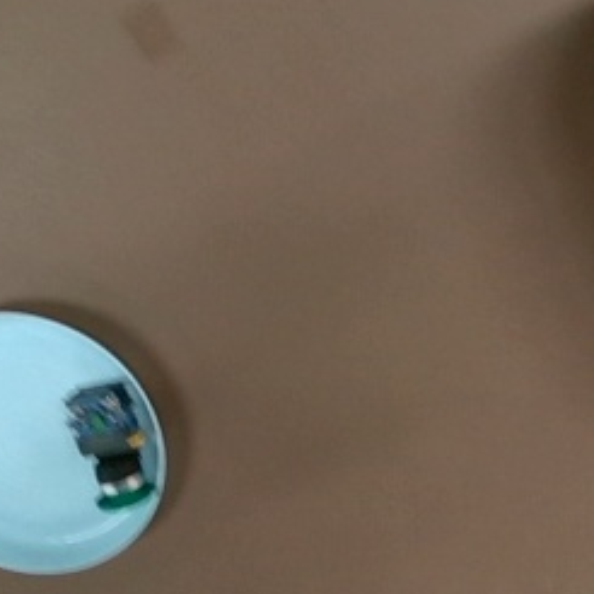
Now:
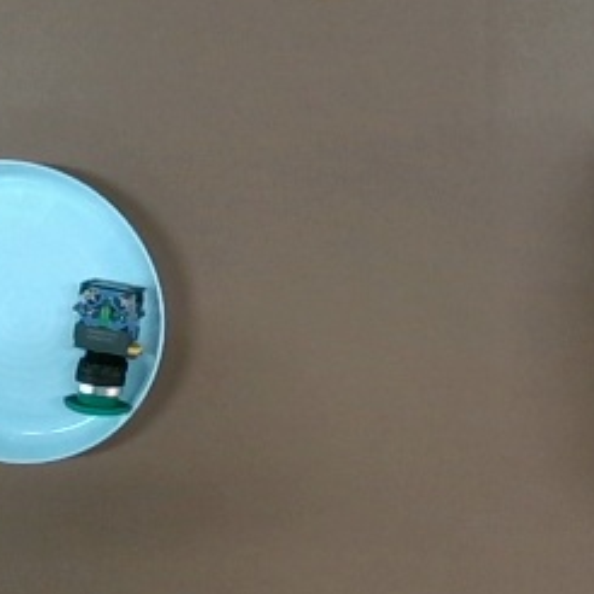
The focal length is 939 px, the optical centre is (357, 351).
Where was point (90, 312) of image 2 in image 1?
[84, 425]
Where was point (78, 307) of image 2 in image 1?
[72, 424]
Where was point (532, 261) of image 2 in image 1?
[460, 222]
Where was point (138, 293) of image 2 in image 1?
[117, 388]
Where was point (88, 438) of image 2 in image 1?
[133, 528]
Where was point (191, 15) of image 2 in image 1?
[55, 123]
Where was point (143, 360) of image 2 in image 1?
[150, 441]
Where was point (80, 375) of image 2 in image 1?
[100, 478]
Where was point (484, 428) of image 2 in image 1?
[478, 389]
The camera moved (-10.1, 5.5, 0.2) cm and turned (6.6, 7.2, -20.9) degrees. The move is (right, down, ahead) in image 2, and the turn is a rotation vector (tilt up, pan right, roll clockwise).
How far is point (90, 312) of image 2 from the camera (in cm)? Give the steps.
In image 1: (84, 425)
Lens distortion: small
Corrected for the turn = (84, 425) rotated by (-6.6, -7.2, 20.9) degrees = (-80, 408)
Shift in x = -80 - 90 = -170 px
Pixels from centre = -80 - 357 = -437 px
Depth = (focal length × move right - pixels from centre × move ahead) / shift = (939 × (-10.1) - (-437) × 0.2) / (-170) = (-9483.9 - (-87.4)) / (-170) = -9396.5 / (-170) = 55.3 cm
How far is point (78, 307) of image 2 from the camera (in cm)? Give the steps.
In image 1: (72, 424)
Lens distortion: small
Corrected for the turn = (72, 424) rotated by (-6.6, -7.2, 20.9) degrees = (-92, 402)
Shift in x = -92 - 78 = -170 px
Pixels from centre = -92 - 357 = -449 px
Depth = (focal length × move right - pixels from centre × move ahead) / shift = (939 × (-10.1) - (-449) × 0.2) / (-170) = (-9483.9 - (-89.8)) / (-170) = -9394.1 / (-170) = 55.3 cm
